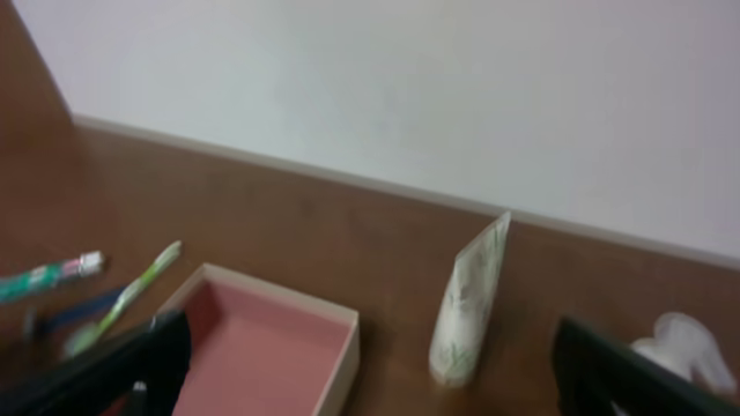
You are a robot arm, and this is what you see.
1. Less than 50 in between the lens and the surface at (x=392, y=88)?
yes
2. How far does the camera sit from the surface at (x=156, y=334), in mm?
83 mm
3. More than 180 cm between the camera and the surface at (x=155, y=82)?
no
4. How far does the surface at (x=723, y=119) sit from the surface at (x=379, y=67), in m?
0.44 m
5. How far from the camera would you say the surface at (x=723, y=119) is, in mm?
444 mm
